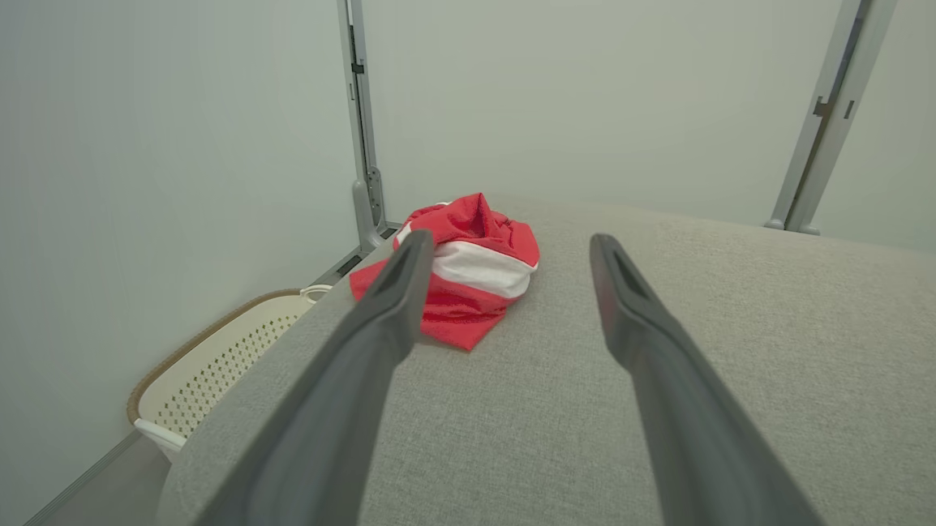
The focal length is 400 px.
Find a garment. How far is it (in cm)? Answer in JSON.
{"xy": [485, 244], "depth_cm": 31.4}
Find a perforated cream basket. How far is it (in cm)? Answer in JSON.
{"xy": [178, 392], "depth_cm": 56.1}
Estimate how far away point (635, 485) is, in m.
0.22
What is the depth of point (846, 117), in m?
0.74
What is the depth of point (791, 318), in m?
0.34
